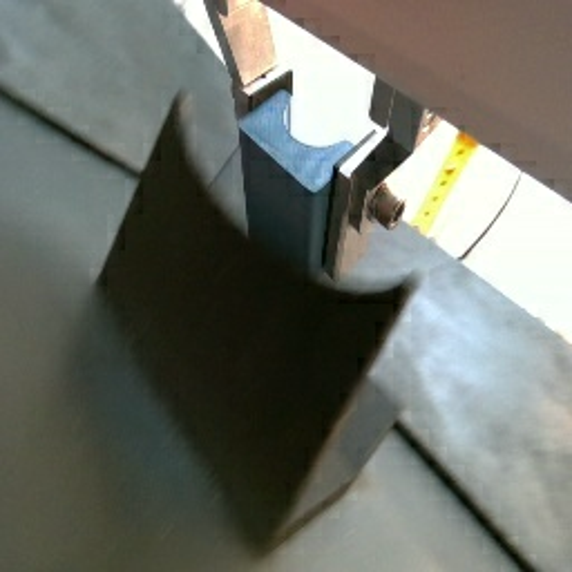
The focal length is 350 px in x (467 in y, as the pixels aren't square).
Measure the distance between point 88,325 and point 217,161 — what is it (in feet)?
1.294

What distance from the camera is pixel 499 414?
30.5 centimetres

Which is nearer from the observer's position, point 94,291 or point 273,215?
point 273,215

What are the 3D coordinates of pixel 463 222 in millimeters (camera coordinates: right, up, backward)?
(283, 76, -533)

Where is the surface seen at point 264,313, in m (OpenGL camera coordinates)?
(-0.005, -0.006, -0.115)

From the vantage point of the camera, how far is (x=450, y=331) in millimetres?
353

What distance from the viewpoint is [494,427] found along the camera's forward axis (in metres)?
0.298

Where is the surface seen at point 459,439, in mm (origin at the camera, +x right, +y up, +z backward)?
(151, -95, -292)

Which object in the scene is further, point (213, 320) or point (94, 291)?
point (94, 291)

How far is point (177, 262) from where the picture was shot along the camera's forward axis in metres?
0.138

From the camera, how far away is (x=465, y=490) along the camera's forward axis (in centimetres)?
27.0

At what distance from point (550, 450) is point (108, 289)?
0.345 m

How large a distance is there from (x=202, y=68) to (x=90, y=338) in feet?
1.432

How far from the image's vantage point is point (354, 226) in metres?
0.115

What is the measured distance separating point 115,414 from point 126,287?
0.057 m

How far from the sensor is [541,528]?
0.841ft

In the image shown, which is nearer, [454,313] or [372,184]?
[372,184]

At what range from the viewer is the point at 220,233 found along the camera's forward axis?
0.129 m

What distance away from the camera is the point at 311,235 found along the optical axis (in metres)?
0.117

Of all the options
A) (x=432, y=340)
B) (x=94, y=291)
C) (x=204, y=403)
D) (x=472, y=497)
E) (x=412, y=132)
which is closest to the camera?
(x=412, y=132)

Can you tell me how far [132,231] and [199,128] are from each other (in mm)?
349

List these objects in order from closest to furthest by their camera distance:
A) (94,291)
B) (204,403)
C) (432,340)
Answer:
(204,403) → (94,291) → (432,340)

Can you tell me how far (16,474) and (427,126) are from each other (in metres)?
0.116
